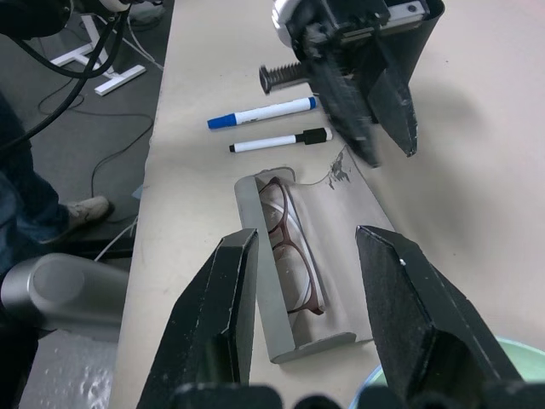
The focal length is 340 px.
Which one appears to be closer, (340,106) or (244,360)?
(244,360)

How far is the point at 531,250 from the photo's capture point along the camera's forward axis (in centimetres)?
26.5

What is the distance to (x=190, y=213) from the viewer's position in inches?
11.85

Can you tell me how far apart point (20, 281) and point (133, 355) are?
0.683ft

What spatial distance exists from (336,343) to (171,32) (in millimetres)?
495

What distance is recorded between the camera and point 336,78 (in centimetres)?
18.3

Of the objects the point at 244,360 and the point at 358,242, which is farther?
the point at 358,242

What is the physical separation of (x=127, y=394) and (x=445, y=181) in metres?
0.307

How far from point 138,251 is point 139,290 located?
3.6 cm

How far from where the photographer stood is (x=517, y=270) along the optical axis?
25.6cm

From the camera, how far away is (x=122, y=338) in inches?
9.44

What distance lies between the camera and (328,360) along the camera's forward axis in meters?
0.221

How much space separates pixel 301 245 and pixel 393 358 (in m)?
0.185

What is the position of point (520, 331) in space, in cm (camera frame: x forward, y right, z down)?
(22.9, 17.4, 8.6)

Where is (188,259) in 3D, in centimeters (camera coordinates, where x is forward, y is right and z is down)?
(27.4, -6.4, 4.3)

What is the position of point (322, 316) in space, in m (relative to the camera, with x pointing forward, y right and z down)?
(0.228, 0.037, 0.075)

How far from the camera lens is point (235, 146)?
339 millimetres

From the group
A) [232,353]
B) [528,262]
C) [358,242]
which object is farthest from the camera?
[528,262]

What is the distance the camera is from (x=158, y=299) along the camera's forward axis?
0.256 m

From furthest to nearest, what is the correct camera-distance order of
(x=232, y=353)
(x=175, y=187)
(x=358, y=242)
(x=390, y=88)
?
1. (x=175, y=187)
2. (x=390, y=88)
3. (x=358, y=242)
4. (x=232, y=353)

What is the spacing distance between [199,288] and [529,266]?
11.37 inches

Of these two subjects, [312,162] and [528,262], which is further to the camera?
[312,162]

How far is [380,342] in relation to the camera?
84 millimetres
